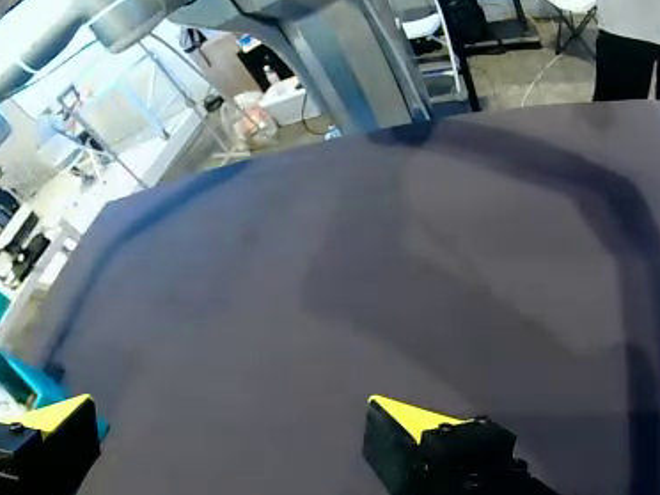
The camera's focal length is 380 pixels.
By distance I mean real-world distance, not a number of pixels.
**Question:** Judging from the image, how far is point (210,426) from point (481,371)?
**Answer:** approx. 13.4 inches

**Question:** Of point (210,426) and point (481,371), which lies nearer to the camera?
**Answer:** point (481,371)

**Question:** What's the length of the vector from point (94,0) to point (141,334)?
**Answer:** approx. 24.9 inches

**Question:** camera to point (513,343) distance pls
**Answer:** approx. 14.2 inches

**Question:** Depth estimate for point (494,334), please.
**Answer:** approx. 14.9 inches

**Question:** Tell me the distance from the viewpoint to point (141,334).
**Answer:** approx. 24.1 inches

